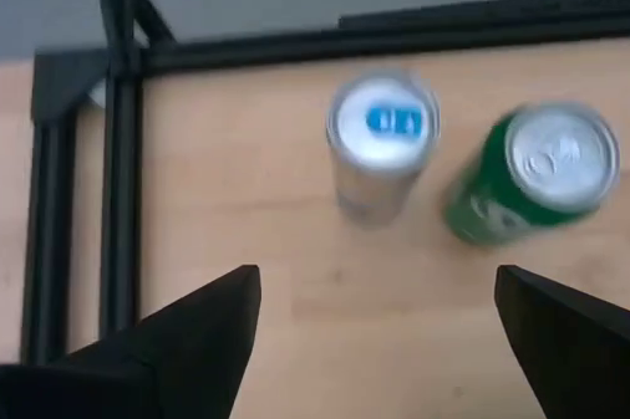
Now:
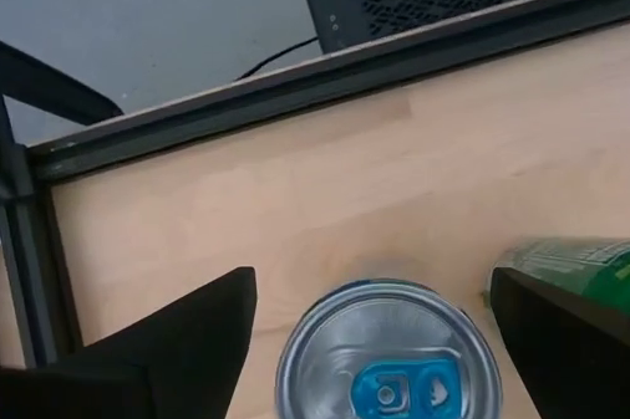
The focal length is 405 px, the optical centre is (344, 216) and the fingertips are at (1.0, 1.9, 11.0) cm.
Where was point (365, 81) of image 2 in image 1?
[385, 44]
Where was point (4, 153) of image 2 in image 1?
[127, 39]
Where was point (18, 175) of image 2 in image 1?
[132, 55]
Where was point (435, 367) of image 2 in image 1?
[410, 109]
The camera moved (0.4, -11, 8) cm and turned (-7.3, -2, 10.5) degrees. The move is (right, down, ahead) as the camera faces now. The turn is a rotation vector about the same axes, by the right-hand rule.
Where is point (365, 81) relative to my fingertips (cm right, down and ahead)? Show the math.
In image 1: (385, 44)
Lens distortion: small
Without the rotation = (385, 44) rotated by (7.3, 2, -10.5) degrees = (363, -28)
Parallax in y = -28 - 81 = -109 px
Pixels from centre = -28 - 216 = -244 px
Depth = (focal length · move down - pixels from centre · move ahead) / parallax = (405 · (-11) - (-244) · 8) / (-109) = (-4455 - (-1952)) / (-109) = -2503 / (-109) = 23.0 cm
Right of the camera = (x - centre x) · depth / focal length = (365 - 344) · 23.0 / 405 = 1.2 cm
Down from the camera = (y - centre y) · depth / focal length = (81 - 216) · 23.0 / 405 = -7.7 cm
From the fingertips = (right, down, depth) - fingertips = (1.2, -7.7, 23.0) - (1.0, 1.9, 11.0) = (0.2, -9.6, 12.0) cm
Between the fingers? no
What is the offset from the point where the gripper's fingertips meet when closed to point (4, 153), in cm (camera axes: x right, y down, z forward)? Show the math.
In image 1: (127, 39)
Lens distortion: small
Without the rotation = (127, 39) rotated by (7.3, 2, -10.5) degrees = (98, 23)
Parallax in y = 23 - 153 = -130 px
Pixels from centre = 23 - 216 = -193 px
Depth = (focal length · move down - pixels from centre · move ahead) / parallax = (405 · (-11) - (-193) · 8) / (-130) = (-4455 - (-1544)) / (-130) = -2911 / (-130) = 22.4 cm
Right of the camera ≈ -19.1 cm
Down from the camera ≈ -3.5 cm
From the fingertips = (right, down, depth) - fingertips = (-19.1, -3.5, 22.4) - (1.0, 1.9, 11.0) = (-20.1, -5.4, 11.4) cm
Between the fingers? no
